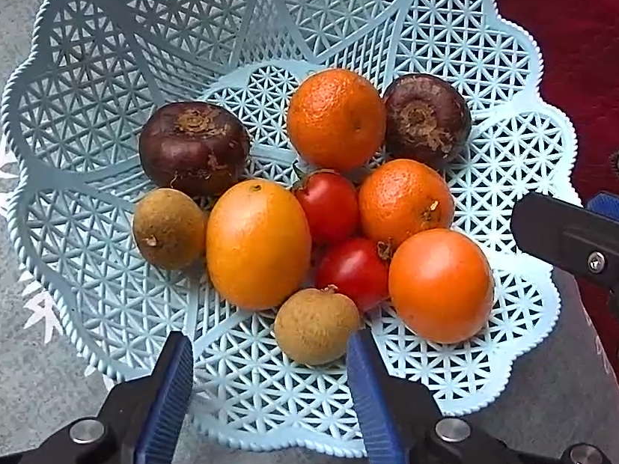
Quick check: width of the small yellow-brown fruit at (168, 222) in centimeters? 2.4
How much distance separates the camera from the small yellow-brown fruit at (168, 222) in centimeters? 14.4
